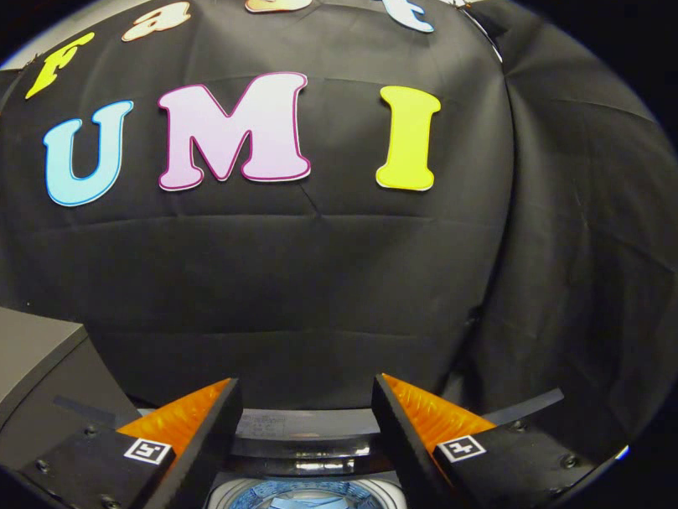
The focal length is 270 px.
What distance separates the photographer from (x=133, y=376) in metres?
0.57

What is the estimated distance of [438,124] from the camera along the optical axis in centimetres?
53.3

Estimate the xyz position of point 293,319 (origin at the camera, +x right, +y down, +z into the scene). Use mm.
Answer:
(-104, 174, 617)

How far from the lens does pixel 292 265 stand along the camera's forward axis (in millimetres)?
576

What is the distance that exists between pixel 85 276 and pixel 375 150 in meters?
0.77

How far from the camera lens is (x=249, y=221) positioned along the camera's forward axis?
1.737ft

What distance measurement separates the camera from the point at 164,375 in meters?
0.59

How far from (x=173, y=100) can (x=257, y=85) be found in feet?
0.60

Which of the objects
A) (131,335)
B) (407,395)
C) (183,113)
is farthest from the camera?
(131,335)

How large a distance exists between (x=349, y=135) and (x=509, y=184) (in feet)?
1.45

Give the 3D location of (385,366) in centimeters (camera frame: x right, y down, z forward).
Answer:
(14.2, 36.1, 72.0)

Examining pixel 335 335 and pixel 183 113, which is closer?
pixel 183 113

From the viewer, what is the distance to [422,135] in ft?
1.75

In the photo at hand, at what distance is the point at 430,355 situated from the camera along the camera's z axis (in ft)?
2.44

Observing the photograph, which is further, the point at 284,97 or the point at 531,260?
the point at 531,260

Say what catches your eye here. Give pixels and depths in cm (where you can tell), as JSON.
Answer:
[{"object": "washing machine", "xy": [302, 433]}, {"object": "black cloth booth wall", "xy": [302, 283], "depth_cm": 59.2}, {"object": "grey box-like cabinet", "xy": [5, 366]}]

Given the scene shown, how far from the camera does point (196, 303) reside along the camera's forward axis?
55.8cm

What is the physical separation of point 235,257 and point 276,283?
10.8cm
